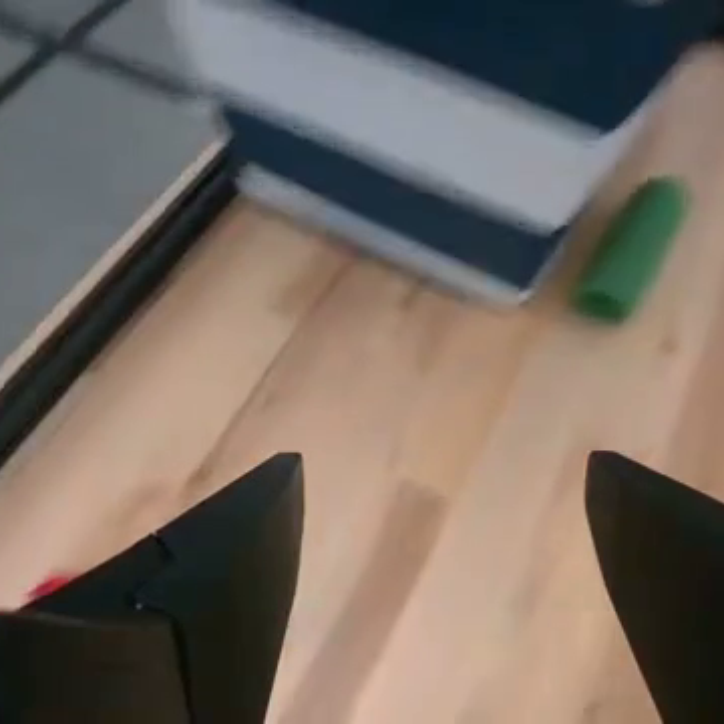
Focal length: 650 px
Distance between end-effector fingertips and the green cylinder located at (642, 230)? 35.3 cm
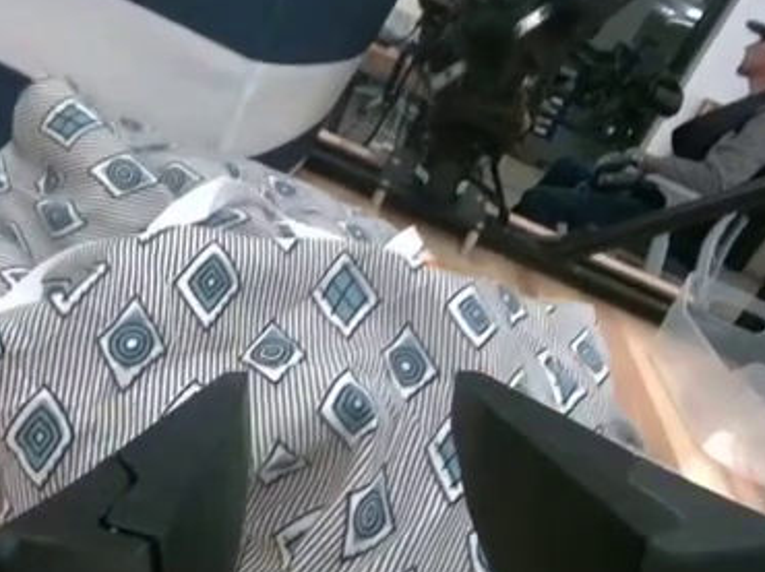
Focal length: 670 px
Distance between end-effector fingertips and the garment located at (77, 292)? 9.0 cm
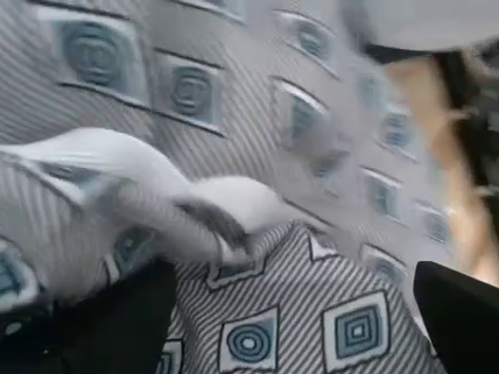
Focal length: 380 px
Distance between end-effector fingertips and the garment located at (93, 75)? 7.3 cm
